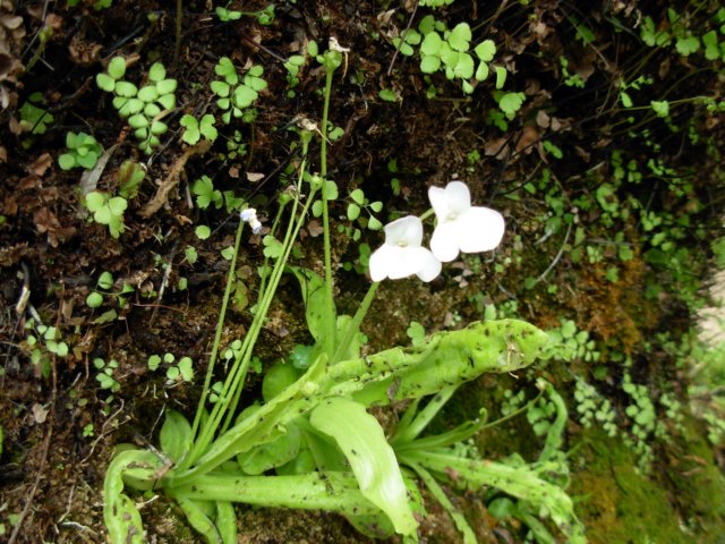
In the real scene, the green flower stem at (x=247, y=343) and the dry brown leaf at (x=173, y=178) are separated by 0.059 metres, point to point.
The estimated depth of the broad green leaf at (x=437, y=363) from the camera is 0.275 metres.
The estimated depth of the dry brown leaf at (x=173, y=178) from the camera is 0.280 metres.
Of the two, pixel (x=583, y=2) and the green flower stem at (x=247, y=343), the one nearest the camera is the green flower stem at (x=247, y=343).
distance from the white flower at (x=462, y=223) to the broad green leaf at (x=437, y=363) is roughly 0.050 metres
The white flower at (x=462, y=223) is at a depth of 0.250 metres.
